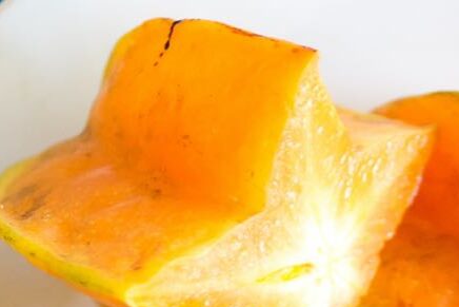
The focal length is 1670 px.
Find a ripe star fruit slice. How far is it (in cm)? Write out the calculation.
Pixel: (217, 193)
Endpoints: (2, 174), (403, 206)
Apparent size = √((403 - 2)² + (206 - 174)²) = 402 px
True size ≈ 6.3 cm
Depth = focal length × true size / apparent size = 1670 × 6.3 / 402 = 26.2 cm
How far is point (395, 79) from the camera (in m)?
0.299
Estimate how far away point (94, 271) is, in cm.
24.7
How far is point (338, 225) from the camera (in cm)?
27.1
